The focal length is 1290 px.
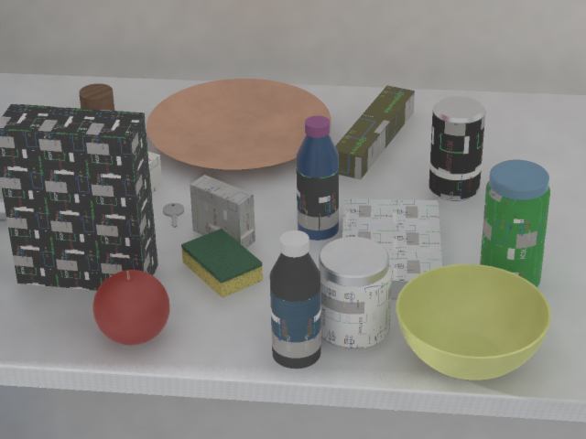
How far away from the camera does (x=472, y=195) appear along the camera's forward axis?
1665mm

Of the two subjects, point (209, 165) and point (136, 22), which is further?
point (136, 22)

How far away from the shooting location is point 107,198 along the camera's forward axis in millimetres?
1440

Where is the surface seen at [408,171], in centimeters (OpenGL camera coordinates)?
(15.5, 6.4, -172.8)

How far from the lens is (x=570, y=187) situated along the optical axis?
168.8 cm

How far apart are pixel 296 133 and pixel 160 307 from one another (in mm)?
482

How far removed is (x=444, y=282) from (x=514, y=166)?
0.152 m

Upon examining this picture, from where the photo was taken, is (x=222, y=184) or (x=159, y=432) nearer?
(x=222, y=184)

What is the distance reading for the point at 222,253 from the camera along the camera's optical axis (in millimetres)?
1528

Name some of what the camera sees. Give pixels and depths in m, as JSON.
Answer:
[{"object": "box", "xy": [222, 209], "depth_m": 1.562}, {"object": "plate", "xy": [233, 123], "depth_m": 1.837}]

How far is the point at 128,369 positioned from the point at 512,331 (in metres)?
0.421

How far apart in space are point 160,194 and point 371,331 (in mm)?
415

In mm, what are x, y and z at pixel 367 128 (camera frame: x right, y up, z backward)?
(101, 124, -1752)

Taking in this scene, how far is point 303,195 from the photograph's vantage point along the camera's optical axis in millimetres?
1568

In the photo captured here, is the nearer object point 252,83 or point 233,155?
point 233,155

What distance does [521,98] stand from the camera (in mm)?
1893

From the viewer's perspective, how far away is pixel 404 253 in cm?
152.4

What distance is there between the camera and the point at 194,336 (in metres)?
1.444
